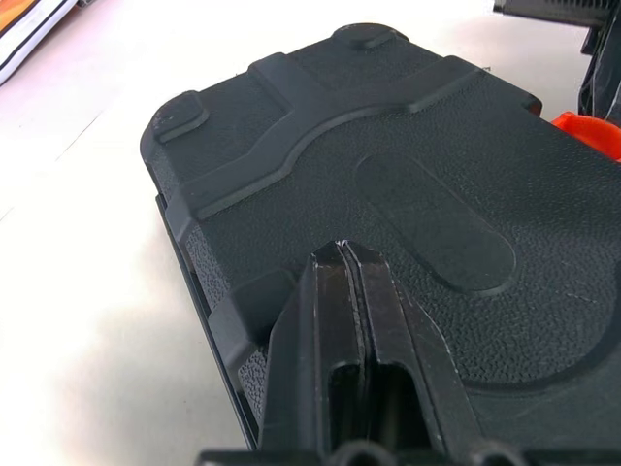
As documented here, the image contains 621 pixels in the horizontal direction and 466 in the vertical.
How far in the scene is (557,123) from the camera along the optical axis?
0.136 metres

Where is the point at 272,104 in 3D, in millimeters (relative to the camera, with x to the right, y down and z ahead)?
(-15, -51, 150)

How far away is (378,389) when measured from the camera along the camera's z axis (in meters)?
0.060

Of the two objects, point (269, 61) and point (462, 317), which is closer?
point (462, 317)

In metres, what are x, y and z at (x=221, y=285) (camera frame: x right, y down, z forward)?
(-0.025, 0.015, 0.109)

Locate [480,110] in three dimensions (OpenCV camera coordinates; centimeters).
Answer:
(5.9, -4.3, 13.2)

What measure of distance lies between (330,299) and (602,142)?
13.1 centimetres

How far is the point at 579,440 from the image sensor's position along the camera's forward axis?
0.249 feet

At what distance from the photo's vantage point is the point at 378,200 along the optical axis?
114 millimetres

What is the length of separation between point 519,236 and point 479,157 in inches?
1.17

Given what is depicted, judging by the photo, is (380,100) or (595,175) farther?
(380,100)

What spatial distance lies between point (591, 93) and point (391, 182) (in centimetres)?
10.2

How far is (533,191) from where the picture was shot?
4.29 inches

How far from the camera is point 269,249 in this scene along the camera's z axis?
0.109 m

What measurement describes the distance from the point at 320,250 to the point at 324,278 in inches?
0.62

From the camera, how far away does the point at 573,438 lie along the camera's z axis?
76 mm

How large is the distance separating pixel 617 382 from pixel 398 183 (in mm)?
71

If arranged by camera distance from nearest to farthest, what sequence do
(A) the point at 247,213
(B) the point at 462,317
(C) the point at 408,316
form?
(C) the point at 408,316 → (B) the point at 462,317 → (A) the point at 247,213

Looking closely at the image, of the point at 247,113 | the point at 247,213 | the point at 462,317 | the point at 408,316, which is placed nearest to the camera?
the point at 408,316

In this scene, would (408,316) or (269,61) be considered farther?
(269,61)

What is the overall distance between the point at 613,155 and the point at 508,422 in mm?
110

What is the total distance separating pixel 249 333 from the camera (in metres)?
0.094

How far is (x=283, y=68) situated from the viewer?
0.165 m
